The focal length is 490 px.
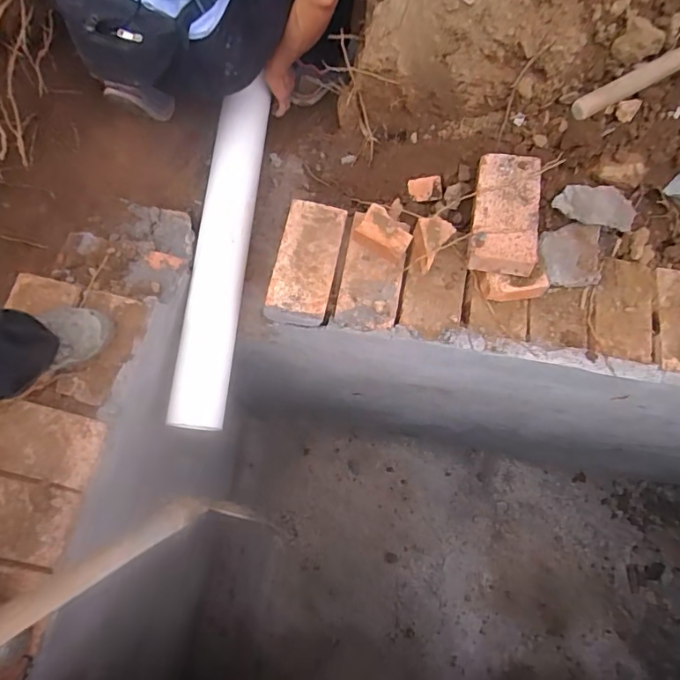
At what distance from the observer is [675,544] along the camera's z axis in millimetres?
2086

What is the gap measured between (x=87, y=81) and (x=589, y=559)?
244.9cm

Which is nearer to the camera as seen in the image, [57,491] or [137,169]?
[57,491]

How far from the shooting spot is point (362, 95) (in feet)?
3.295

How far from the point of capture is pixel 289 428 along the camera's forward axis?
2.233 m

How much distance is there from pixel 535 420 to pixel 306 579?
122.2cm

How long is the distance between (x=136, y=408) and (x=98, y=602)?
1.420 meters

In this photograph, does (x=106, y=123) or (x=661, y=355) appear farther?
(x=106, y=123)

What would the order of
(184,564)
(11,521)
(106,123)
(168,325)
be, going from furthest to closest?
(184,564) > (106,123) > (168,325) > (11,521)

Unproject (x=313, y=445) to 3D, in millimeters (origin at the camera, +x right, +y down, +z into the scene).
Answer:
(-121, 475, 2215)

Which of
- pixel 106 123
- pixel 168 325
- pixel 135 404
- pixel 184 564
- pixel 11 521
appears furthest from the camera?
pixel 184 564

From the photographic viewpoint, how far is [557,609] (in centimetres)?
206.4

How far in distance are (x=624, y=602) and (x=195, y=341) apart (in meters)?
2.123

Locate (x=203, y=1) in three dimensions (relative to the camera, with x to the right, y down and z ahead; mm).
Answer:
(-220, -547, 792)

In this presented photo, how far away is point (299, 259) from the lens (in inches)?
37.02

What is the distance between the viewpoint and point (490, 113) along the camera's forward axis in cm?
95.3

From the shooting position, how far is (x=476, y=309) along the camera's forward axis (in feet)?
3.038

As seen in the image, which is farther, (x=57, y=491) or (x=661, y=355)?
(x=661, y=355)

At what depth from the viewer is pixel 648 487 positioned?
7.048ft

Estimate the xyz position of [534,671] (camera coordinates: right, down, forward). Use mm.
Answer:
(799, 1364, 2020)

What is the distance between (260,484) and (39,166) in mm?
1500

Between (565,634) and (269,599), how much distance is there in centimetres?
124.1

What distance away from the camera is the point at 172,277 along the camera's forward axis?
978 millimetres
